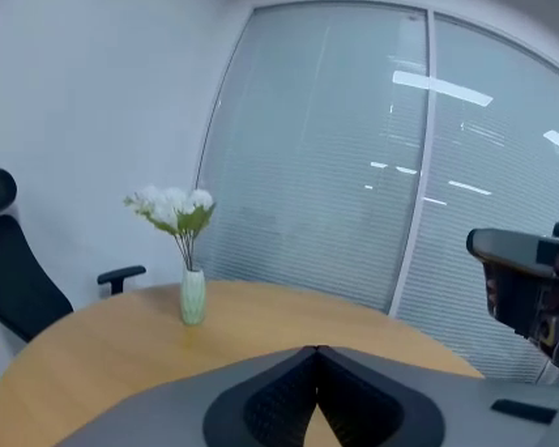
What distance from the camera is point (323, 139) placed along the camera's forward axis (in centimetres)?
85.3

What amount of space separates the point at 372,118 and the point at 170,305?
3.358 ft

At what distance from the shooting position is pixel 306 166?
87.6cm

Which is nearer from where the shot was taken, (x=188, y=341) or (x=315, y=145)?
(x=188, y=341)

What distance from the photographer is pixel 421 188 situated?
2.219ft

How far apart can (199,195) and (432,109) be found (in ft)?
3.201

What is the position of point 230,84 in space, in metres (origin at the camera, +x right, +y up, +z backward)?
(-0.301, 0.802, -1.052)

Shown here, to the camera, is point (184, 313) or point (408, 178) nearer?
point (184, 313)

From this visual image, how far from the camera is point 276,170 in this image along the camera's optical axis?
3.045 ft

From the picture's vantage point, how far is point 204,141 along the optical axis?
107.2cm

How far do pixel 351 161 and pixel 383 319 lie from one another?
656 mm

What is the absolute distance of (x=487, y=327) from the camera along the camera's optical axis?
500 mm

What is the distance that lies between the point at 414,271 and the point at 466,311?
32.3 centimetres

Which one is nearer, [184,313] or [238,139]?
[184,313]

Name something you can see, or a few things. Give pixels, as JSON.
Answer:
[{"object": "curved window", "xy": [422, 183]}]

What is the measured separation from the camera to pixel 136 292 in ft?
1.714

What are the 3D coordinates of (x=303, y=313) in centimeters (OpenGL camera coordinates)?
(7.0, -28.0, -57.3)

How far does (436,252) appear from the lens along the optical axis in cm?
63.7
